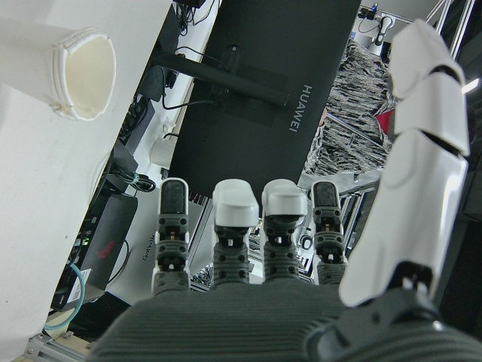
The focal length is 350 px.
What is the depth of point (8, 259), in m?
0.524
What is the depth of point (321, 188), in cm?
20.8
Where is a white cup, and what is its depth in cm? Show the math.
Pixel: (62, 67)
Opposite edges: (50, 106), (60, 27)
Apparent span = sqrt((60 - 50)**2 + (106 - 27)**2) = 80 px
Real span ~ 8.1 cm
Distance = focal length * real span / apparent span = 350 * 8.1 / 80 = 35.4 cm
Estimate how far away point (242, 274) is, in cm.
17.5
